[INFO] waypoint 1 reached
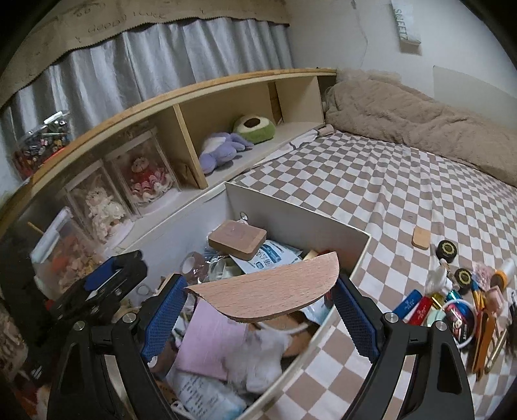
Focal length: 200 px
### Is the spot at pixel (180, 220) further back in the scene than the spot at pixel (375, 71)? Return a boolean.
false

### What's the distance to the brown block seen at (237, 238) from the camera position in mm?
roughly 293 millimeters

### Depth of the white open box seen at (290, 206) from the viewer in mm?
roughly 278 millimeters

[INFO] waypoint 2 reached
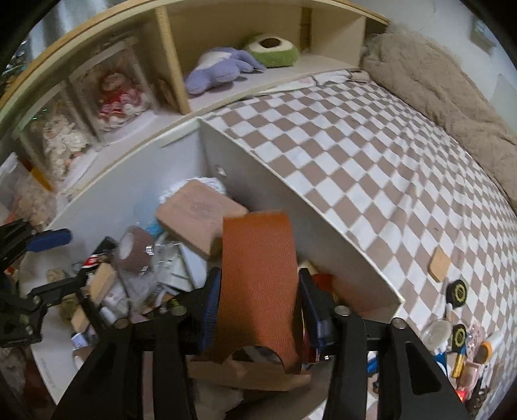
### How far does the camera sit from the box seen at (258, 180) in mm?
roughly 180 millimeters

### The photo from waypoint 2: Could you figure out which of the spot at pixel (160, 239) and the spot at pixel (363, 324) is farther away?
the spot at pixel (160, 239)

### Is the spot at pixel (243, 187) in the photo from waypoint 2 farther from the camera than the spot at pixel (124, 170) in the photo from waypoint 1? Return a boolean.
false

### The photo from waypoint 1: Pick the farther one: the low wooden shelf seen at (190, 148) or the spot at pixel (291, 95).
the spot at pixel (291, 95)

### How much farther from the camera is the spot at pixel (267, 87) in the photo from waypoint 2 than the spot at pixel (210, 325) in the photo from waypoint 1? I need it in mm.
226 millimeters

